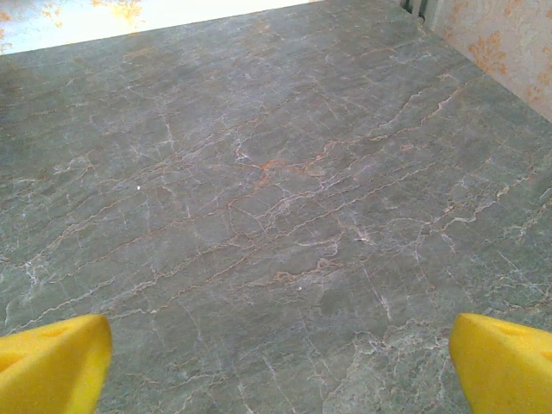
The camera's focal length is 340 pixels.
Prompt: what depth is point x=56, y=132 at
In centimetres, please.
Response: 27.1 cm

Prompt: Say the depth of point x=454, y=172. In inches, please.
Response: 8.6 in

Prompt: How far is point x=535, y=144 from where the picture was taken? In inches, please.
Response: 9.0 in

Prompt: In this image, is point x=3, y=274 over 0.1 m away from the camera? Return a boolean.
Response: true

